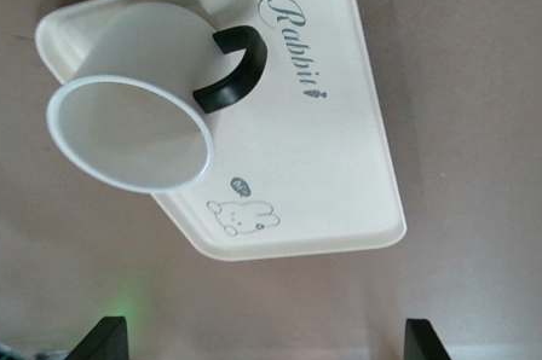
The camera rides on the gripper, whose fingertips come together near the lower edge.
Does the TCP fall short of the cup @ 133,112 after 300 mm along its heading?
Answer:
no
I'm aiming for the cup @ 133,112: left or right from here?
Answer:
left
